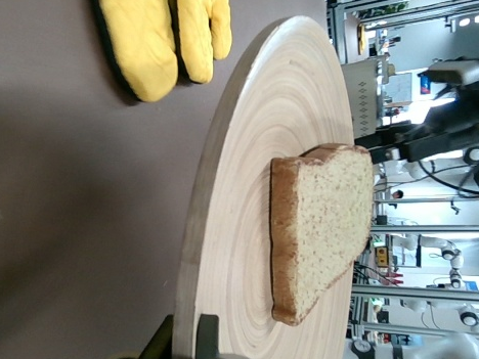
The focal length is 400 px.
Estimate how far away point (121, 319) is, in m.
0.311
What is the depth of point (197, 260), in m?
0.135
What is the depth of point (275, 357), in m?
0.270
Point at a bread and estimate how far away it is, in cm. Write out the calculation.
Position in the image: (321, 190)
Edge pixels: (321, 145), (321, 292)
Span in the image = 292 − 145 = 147 px
True span ≈ 10.9 cm
Depth = focal length × true span ÷ span in the image = 400 × 10.9 ÷ 147 = 29.7 cm
